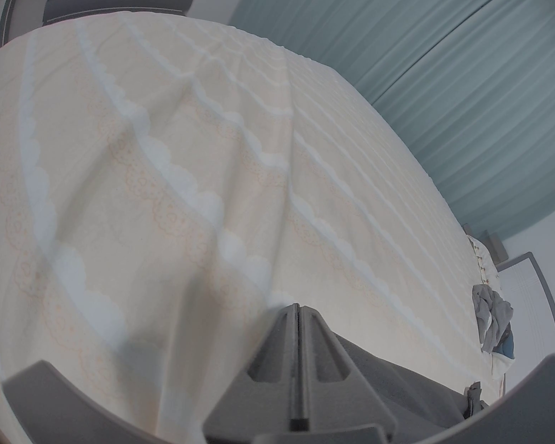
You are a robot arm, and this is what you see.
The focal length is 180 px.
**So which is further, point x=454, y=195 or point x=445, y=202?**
Point x=454, y=195, it's more distant.

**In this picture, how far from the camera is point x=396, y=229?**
23.7 centimetres or so.

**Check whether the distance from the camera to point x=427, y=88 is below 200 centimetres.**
Yes

